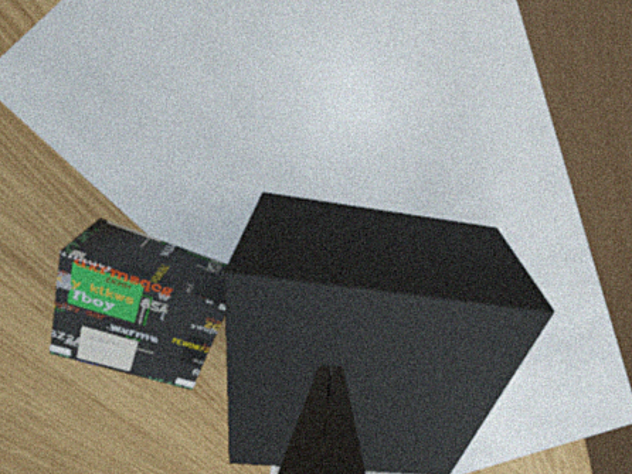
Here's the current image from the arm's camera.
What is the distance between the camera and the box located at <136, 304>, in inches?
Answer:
10.3 in
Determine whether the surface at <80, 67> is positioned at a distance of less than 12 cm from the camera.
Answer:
No
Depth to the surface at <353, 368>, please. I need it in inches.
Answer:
8.3 in
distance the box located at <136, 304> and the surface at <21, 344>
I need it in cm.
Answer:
18.0 cm
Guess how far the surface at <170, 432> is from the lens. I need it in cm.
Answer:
42.9 cm
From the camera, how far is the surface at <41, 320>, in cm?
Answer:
34.2 cm
